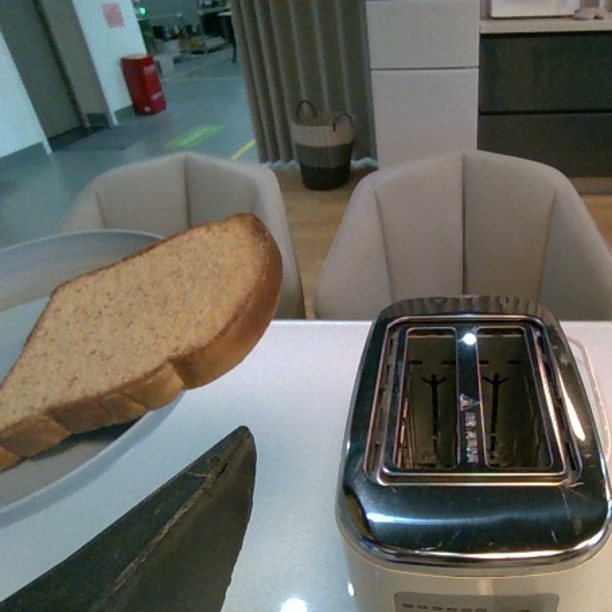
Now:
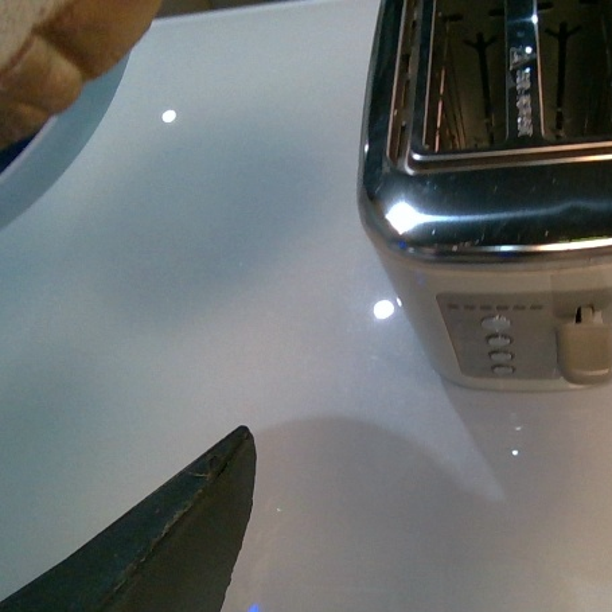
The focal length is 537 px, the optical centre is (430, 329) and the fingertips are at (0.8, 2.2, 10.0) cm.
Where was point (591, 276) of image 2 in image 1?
[526, 583]
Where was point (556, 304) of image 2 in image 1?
[497, 608]
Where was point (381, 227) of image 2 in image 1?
[353, 527]
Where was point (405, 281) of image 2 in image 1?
[365, 578]
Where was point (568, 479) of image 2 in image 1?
out of view
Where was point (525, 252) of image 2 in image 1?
[472, 558]
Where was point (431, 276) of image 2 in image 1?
[390, 575]
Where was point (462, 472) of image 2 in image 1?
out of view
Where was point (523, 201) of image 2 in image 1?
[472, 514]
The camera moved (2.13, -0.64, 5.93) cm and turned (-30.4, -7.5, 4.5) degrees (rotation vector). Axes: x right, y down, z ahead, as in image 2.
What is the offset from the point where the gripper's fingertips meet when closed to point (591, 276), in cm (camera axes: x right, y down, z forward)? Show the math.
Same point in image 1: (526, 583)
Lens distortion: small
Corrected for the turn = (526, 583) rotated by (30.4, 7.5, -4.5) degrees = (598, 274)
Disparity in x = 598 − 591 = 7 px, too small to triangulate
Depth ≈ 21.1 cm
Right of the camera = (x − centre x) × depth ÷ focal length = (591 − 430) × 21.1 ÷ 537 = 6.3 cm
Down from the camera = (y − centre y) × depth ÷ focal length = (276 − 329) × 21.1 ÷ 537 = -2.1 cm
From the fingertips = (right, down, depth) − fingertips = (6.3, -2.1, 21.1) − (0.8, 2.2, 10.0) = (5.5, -4.3, 11.1) cm
Between the fingers? no
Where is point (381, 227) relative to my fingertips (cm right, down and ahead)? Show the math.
Same point in image 1: (353, 527)
Lens distortion: small
Corrected for the turn = (353, 527) rotated by (30.4, 7.5, -4.5) degrees = (431, 235)
Disparity in x = 431 − 381 = 50 px
Pixels from centre = 431 − 430 = 1 px
Depth = (focal length × move right − pixels from centre × move ahead) ÷ disparity = (537 × 2.13 − 1 × 5.93) ÷ 50 = (1143.81 − 5.93) ÷ 50 = 1137.88 ÷ 50 = 22.8 cm
Right of the camera = (x − centre x) × depth ÷ focal length = (381 − 430) × 22.8 ÷ 537 = -2.1 cm
Down from the camera = (y − centre y) × depth ÷ focal length = (227 − 329) × 22.8 ÷ 537 = -4.3 cm
From the fingertips = (right, down, depth) − fingertips = (-2.1, -4.3, 22.8) − (0.8, 2.2, 10.0) = (-2.9, -6.5, 12.8) cm
Between the fingers? no
